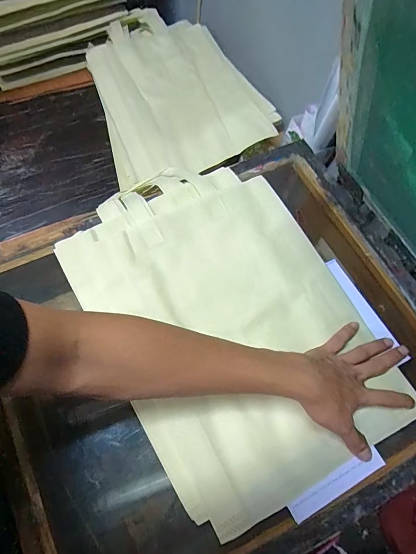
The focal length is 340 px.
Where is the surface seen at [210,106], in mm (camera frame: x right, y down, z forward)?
(2, -381, 785)

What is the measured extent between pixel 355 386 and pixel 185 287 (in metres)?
0.238

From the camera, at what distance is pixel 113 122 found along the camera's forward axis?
2.536ft

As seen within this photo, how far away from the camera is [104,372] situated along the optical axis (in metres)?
0.273

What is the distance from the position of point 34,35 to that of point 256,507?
1.174 metres

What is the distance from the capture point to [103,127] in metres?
0.796

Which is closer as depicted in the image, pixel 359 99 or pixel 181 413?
pixel 359 99

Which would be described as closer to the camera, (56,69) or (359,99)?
(359,99)

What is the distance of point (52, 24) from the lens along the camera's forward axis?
90.4 centimetres

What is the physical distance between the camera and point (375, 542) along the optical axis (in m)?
0.479

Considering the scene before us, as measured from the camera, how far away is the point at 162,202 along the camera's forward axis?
0.517 m

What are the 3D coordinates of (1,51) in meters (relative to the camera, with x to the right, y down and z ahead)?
(-0.565, -0.610, 0.905)

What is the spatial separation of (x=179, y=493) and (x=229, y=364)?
17.6 cm

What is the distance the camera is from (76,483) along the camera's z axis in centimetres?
41.6

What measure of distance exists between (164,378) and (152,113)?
70.2 centimetres

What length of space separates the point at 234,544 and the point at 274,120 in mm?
779

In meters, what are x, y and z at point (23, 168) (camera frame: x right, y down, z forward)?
(-0.409, -0.236, 0.723)

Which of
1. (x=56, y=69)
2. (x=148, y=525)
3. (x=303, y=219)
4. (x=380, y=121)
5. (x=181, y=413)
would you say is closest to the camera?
(x=380, y=121)

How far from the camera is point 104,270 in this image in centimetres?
45.4

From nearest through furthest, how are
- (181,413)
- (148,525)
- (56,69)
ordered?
(181,413) < (148,525) < (56,69)

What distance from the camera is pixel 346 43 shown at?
0.315m

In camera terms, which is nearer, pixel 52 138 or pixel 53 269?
pixel 53 269

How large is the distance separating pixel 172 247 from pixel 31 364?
0.281 metres
